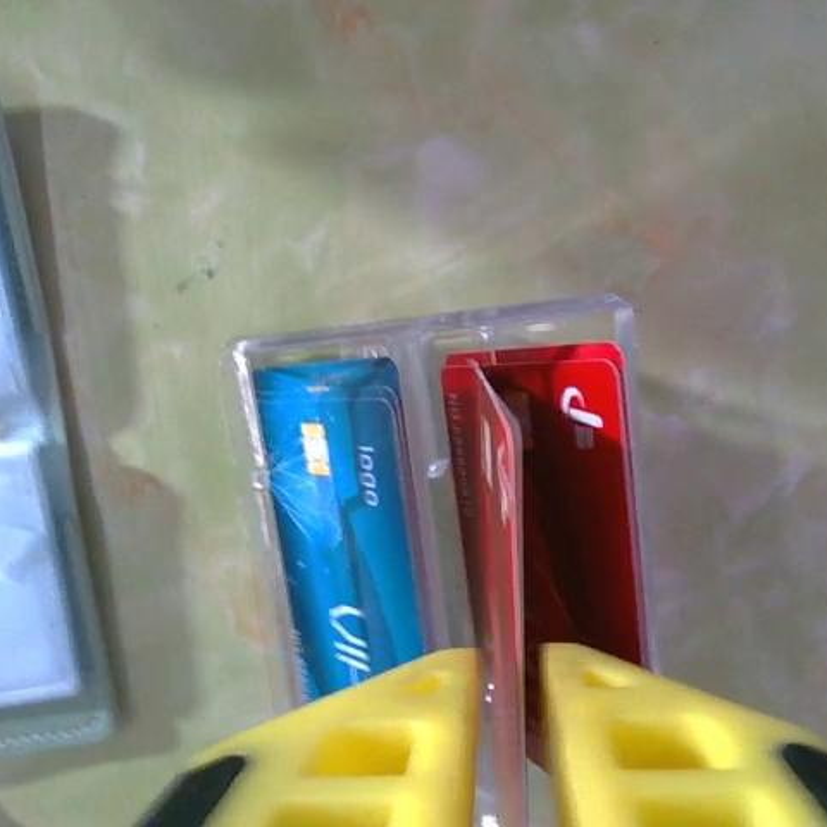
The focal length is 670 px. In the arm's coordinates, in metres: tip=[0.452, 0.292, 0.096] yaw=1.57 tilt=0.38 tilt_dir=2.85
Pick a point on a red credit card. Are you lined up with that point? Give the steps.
Red credit card: at (591, 500)
Going straight down, the gripper lands at: (474, 534)
Error right in the image ≈ 0.014 m
Error up in the image ≈ 0.023 m
Image right, in the arm's axes = (cos(yaw), sin(yaw)) = (cos(1.57), sin(1.57)) = (0.001, 1.000)
Image up, in the arm's axes = (-sin(yaw), cos(yaw)) = (-1.000, 0.001)
Move = error right × image right + error up × image up = 0.014 × (0.001, 1.000) + 0.023 × (-1.000, 0.001) = (-0.023, 0.014) m
Goal = tip + move = (0.452, 0.292) + (-0.023, 0.014) = (0.429, 0.306) m
Length of the move = √((-0.023)² + 0.014²) = 0.027 m
Lined up (within 0.02 m)? 0.027 ≥ 0.02, so no
